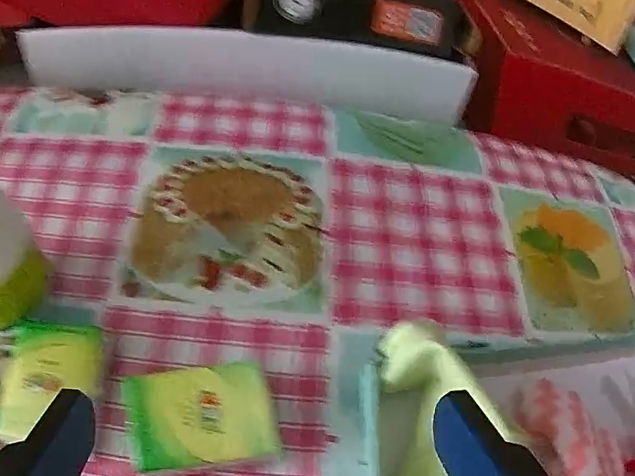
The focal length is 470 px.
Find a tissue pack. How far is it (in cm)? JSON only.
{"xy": [200, 417], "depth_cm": 19.8}
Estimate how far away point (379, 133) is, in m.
0.33
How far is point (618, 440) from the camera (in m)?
0.21
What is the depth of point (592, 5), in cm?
38.2
